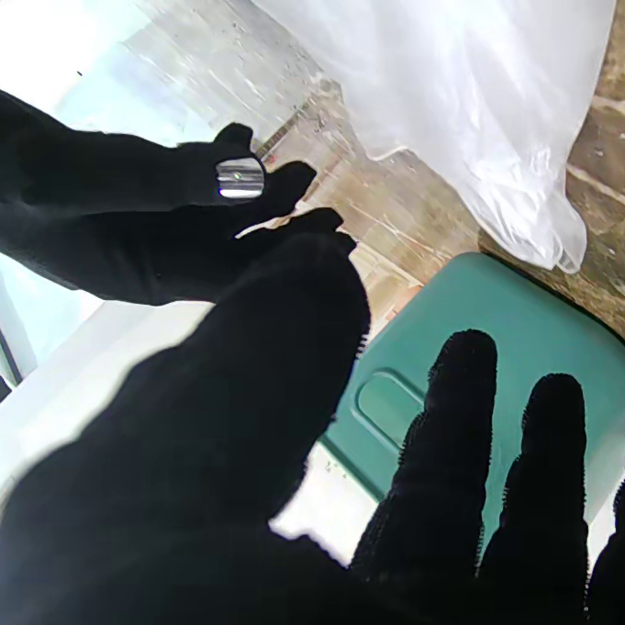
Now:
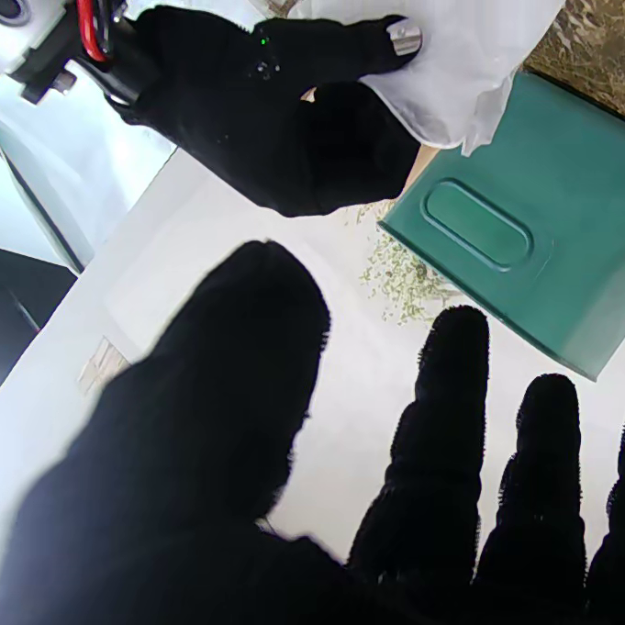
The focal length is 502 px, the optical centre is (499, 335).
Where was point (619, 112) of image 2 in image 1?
[577, 303]
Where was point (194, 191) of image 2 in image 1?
[147, 315]
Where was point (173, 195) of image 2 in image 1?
[125, 318]
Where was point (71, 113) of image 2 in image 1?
hidden
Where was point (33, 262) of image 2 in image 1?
out of view
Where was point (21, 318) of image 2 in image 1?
out of view
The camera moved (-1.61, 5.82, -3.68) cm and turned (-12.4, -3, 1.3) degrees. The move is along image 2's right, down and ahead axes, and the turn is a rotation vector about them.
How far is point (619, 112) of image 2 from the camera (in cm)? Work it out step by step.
Match in image 1: (577, 303)
Lens distortion: small
Without the rotation = (577, 303) rotated by (12.4, 3, -1.3) degrees = (606, 188)
Disparity in y = 188 − 112 = 76 px
Pixels from centre = 188 − 335 = -147 px
Depth = (focal length × move down − pixels from centre × move ahead) / disparity = (502 × 5.82 − (-147) × (-3.68)) / 76 = (2921.64 − 540.96) / 76 = 2380.68 / 76 = 31.3 cm
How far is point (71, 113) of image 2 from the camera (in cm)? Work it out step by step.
Match in image 1: hidden, so can't triangulate
Depth ≈ 182.8 cm
